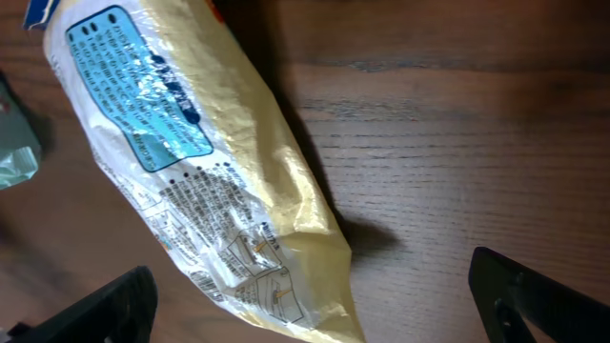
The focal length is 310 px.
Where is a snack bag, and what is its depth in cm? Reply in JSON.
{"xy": [195, 149], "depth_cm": 12.6}
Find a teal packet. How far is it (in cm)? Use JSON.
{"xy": [20, 147], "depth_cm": 21.8}
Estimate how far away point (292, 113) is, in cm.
14.8
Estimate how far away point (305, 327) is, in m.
0.150
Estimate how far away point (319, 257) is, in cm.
16.3
